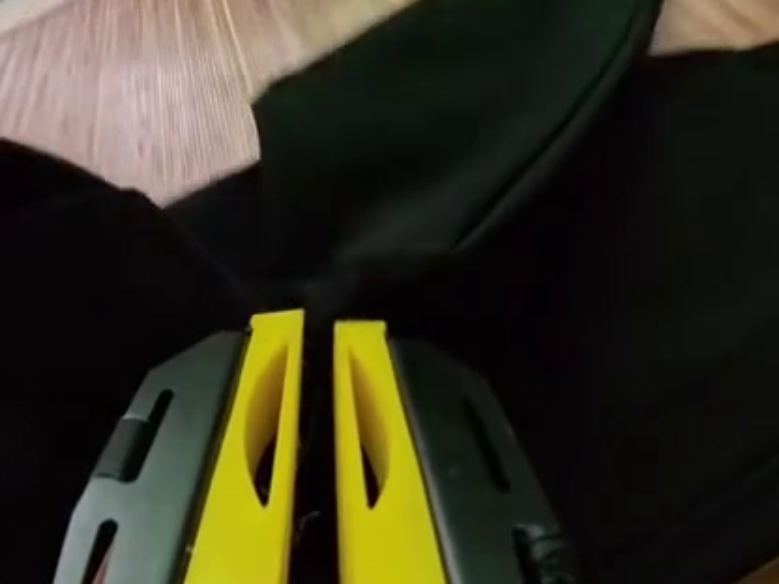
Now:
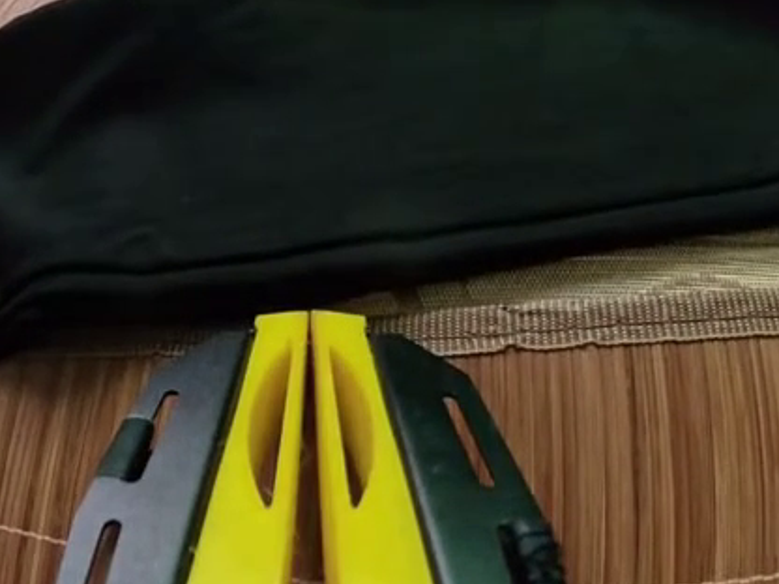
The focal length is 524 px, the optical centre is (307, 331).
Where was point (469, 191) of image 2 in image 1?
[664, 258]
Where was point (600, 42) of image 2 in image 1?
[676, 94]
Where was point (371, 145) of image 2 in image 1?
[565, 236]
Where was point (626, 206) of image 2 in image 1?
[766, 235]
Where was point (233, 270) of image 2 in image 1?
[525, 384]
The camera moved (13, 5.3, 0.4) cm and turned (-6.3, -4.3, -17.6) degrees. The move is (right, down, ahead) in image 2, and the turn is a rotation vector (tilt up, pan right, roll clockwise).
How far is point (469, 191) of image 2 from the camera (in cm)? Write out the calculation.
Same point in image 1: (664, 258)
Lens distortion: too large to triangulate
Depth ≈ 19.9 cm
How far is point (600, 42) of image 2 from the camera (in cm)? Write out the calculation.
Same point in image 1: (676, 94)
Lens distortion: too large to triangulate
Depth ≈ 21.6 cm
